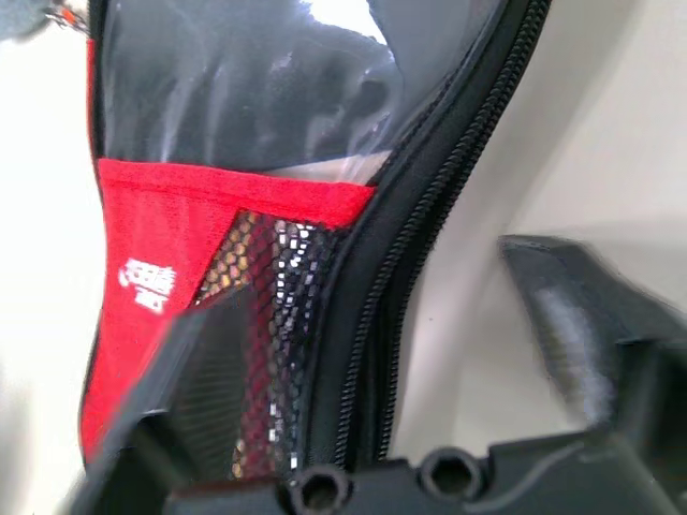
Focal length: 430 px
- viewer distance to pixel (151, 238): 13.9 centimeters.
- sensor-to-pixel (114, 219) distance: 15.2 centimeters.
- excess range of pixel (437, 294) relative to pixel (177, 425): 4.5 centimeters.
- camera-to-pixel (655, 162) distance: 9.2 centimeters.
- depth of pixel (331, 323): 9.9 centimeters.
